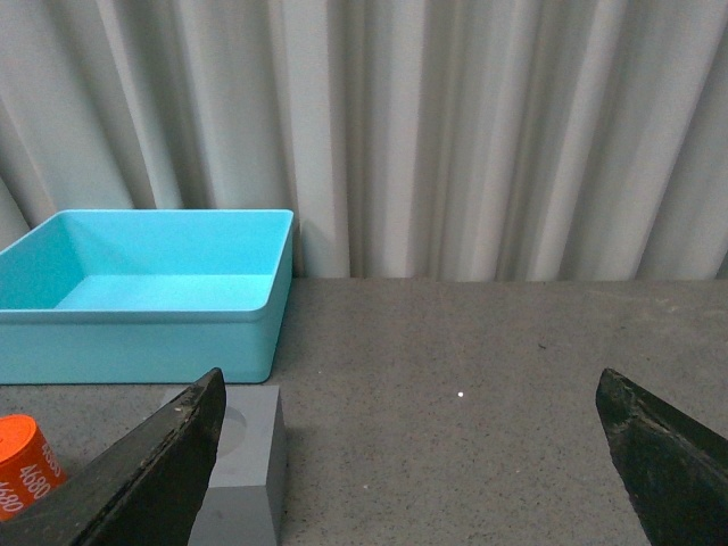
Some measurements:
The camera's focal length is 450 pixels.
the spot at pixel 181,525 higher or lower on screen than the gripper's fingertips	lower
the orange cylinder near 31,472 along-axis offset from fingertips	5 inches
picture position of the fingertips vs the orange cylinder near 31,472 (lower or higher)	higher
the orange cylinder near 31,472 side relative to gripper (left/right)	left
